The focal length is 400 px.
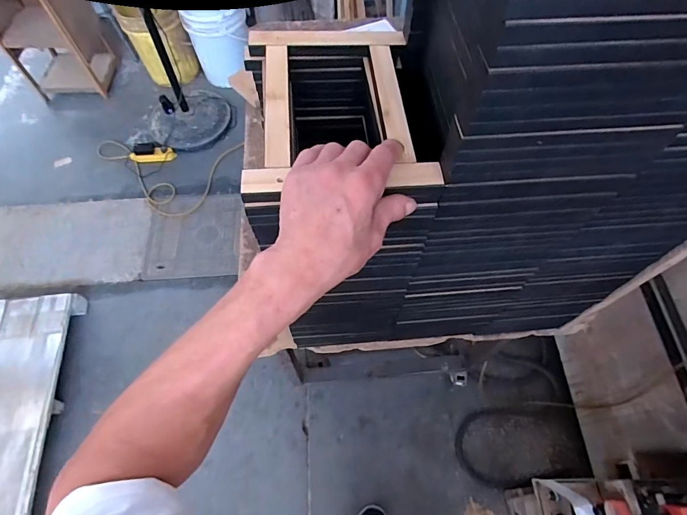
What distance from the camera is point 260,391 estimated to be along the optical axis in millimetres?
1441

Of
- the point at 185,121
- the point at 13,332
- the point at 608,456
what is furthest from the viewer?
the point at 185,121

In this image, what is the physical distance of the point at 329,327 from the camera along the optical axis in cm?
71.0

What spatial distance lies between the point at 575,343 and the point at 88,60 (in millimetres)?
2729

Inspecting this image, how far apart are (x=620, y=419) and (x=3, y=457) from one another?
1.903 m

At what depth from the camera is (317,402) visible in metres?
1.440

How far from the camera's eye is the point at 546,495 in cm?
114.5

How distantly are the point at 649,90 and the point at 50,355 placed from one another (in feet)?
5.947

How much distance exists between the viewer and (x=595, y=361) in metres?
1.228

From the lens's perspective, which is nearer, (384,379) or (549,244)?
(549,244)

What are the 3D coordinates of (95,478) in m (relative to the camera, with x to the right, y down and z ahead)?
(-0.168, 0.150, 0.271)

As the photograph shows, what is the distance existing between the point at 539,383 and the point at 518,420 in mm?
176

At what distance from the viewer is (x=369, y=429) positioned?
1368 mm

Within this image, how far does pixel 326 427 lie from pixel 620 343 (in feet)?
3.113

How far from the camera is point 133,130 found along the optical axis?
216.5 centimetres

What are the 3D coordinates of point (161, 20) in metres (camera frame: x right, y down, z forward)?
(-0.957, -1.248, 2.106)

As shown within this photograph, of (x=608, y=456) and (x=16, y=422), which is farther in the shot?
(x=16, y=422)

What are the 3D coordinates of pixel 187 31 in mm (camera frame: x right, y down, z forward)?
(-842, -1216, 2156)

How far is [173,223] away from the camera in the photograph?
187.6 cm

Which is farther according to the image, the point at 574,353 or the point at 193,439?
the point at 574,353

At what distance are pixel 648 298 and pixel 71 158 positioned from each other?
8.347 feet

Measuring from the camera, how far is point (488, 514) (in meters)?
1.290

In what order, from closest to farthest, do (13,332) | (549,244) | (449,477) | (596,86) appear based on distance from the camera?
(596,86)
(549,244)
(449,477)
(13,332)
